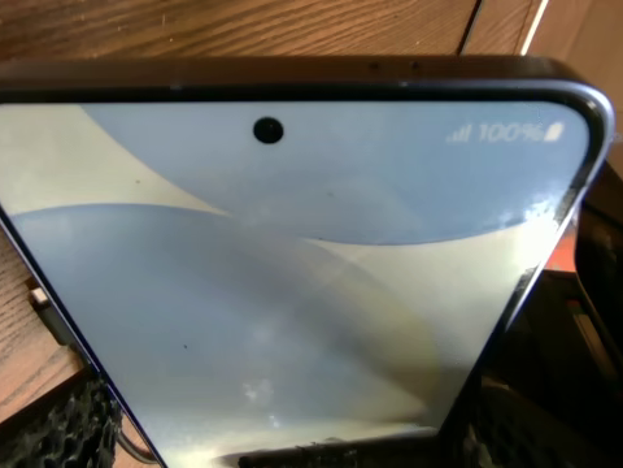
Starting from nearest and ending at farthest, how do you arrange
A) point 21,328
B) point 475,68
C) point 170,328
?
point 475,68 < point 170,328 < point 21,328

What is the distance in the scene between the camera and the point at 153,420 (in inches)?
3.57

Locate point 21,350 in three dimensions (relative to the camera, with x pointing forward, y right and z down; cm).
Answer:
(14.1, -10.0, 4.0)

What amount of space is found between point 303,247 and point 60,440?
5.1cm

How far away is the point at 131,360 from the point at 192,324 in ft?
0.06

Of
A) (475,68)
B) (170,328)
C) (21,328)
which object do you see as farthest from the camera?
(21,328)

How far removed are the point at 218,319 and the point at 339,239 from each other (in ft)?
0.09

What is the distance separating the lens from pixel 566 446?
62 millimetres

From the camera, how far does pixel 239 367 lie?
7.9 centimetres

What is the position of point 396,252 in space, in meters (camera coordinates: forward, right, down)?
(0.062, 0.012, 0.003)

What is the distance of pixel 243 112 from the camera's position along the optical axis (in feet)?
0.16

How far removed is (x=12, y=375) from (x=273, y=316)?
127mm

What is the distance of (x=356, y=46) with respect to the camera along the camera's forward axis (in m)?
0.22

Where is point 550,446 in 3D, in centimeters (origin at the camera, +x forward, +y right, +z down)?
(6.3, 3.5, 3.1)

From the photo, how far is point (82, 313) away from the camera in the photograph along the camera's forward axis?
0.07 m

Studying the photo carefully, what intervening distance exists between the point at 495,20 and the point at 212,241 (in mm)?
391

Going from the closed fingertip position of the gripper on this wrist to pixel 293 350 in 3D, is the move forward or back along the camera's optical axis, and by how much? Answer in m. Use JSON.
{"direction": "back", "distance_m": 0.019}

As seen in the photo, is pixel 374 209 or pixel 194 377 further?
pixel 194 377

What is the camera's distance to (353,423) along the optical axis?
0.09 meters

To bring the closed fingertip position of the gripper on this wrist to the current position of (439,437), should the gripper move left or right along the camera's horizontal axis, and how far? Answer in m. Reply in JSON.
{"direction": "right", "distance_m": 0.034}

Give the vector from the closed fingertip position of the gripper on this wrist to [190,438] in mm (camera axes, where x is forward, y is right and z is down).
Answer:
(0, -23, 13)

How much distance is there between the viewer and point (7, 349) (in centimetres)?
13.6

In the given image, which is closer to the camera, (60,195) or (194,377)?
(60,195)

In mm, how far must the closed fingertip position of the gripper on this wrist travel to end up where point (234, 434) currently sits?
17

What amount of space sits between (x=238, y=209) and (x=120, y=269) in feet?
0.07

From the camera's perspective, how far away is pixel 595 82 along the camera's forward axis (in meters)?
0.76

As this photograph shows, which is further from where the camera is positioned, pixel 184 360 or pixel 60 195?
pixel 184 360
